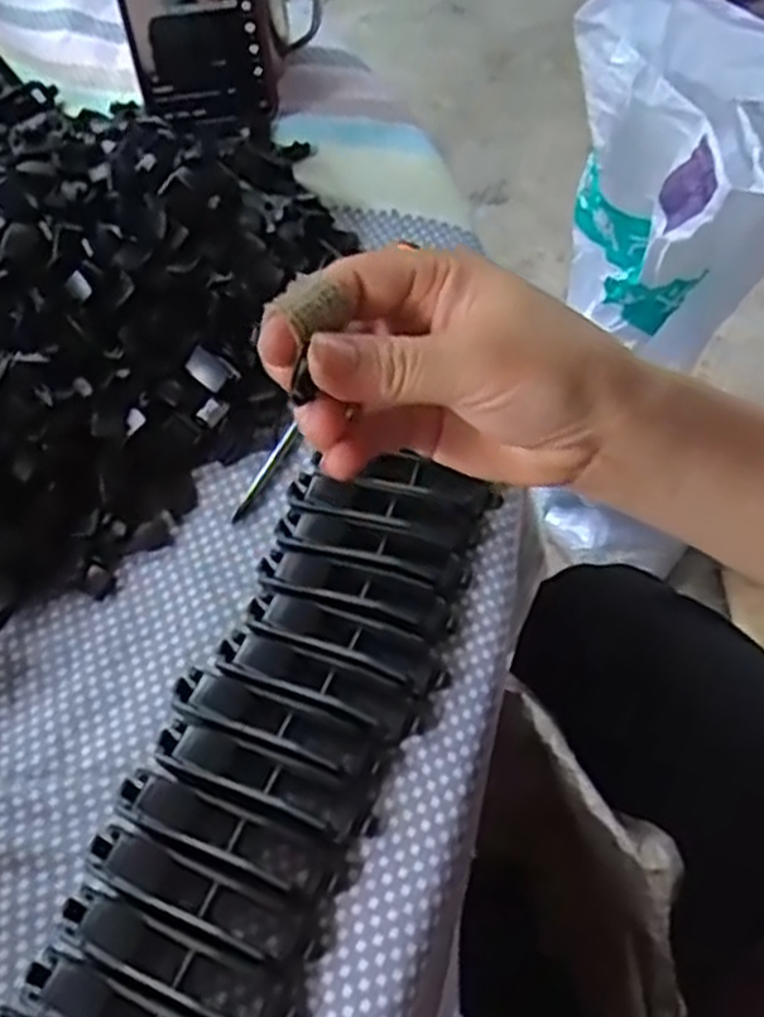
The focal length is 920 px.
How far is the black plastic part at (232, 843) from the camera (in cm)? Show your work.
Endpoints: (122, 786), (335, 886)
Actual span ≈ 7.4 cm
Apparent span = √((335 − 122)² + (886 − 786)²) = 235 px
Depth = focal length × actual span ÷ apparent span = 920 × 7.4 ÷ 235 = 29.0 cm
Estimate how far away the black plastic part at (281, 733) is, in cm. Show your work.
Endpoints: (178, 681), (378, 766)
Actual span ≈ 7.4 cm
Apparent span = √((378 − 178)² + (766 − 681)²) = 217 px
Depth = focal length × actual span ÷ apparent span = 920 × 7.4 ÷ 217 = 31.4 cm
